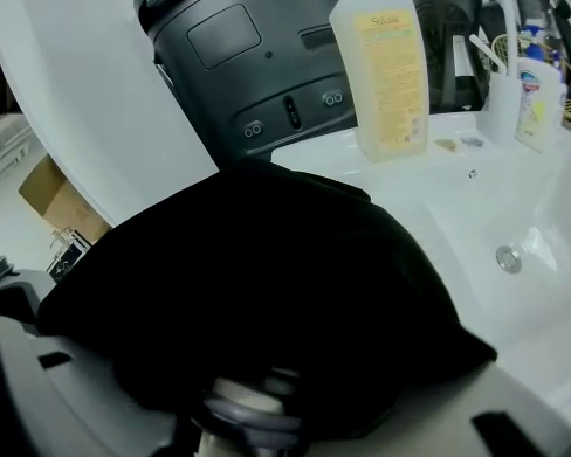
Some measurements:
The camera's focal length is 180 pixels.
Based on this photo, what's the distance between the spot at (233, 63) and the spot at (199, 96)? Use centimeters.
13 centimeters
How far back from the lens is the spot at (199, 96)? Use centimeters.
37 centimeters
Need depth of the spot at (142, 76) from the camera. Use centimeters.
23 centimeters
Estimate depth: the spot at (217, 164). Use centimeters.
50 centimeters
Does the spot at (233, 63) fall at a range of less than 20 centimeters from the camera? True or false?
false
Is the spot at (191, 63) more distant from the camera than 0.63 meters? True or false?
false
